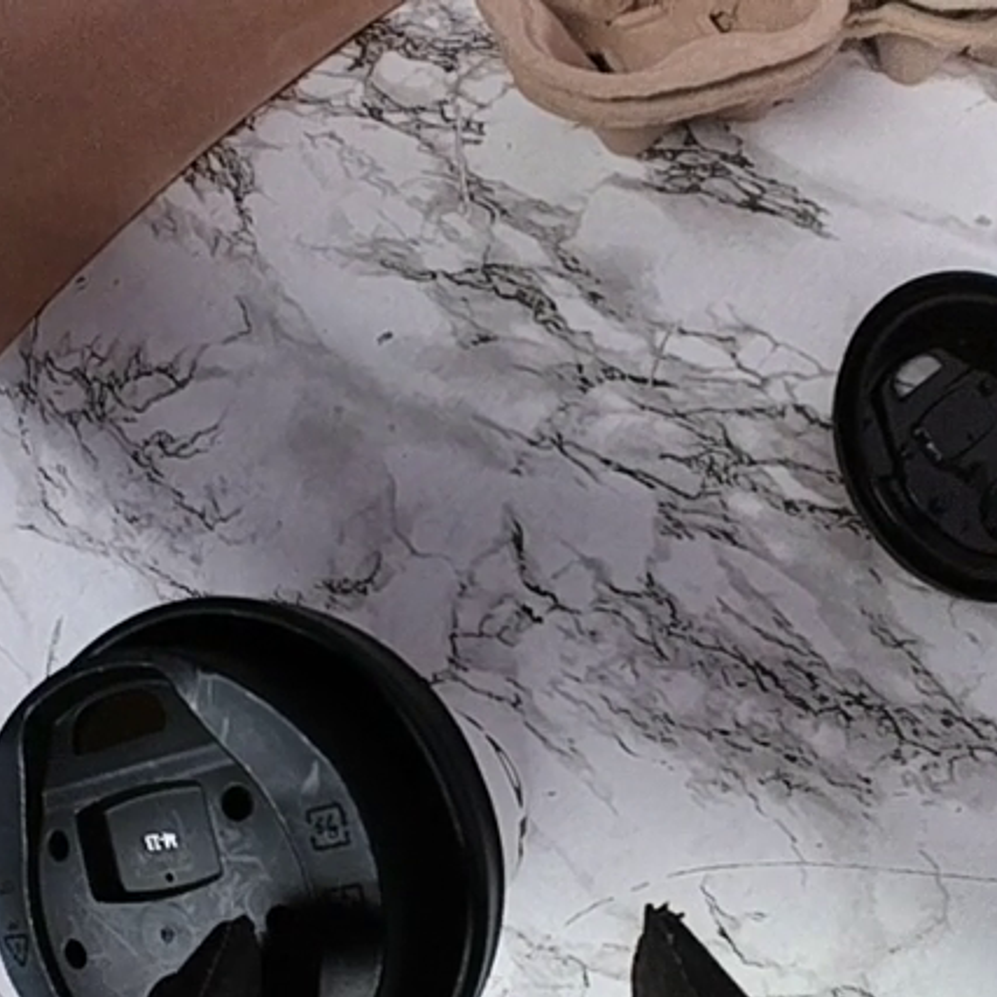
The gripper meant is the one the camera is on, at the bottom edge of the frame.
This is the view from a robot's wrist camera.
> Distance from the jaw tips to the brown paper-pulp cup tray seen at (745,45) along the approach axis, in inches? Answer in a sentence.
Moving straight along its axis, the tool tip reaches the level of the brown paper-pulp cup tray seen at (745,45) after 6.1 inches.
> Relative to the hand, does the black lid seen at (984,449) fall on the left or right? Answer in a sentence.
To bring the tool in line with the black lid seen at (984,449), nudge it right.
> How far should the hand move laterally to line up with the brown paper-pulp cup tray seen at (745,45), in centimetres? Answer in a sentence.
Compared with the fingertips, the brown paper-pulp cup tray seen at (745,45) sits off to the side by 8.2 centimetres right.
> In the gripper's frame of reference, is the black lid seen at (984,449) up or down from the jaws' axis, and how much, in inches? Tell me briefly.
You'd move 1.2 inches up.
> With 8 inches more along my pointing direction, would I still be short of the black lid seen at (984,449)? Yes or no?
No
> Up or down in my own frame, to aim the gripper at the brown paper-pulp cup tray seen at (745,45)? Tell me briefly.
The gripper should go up.
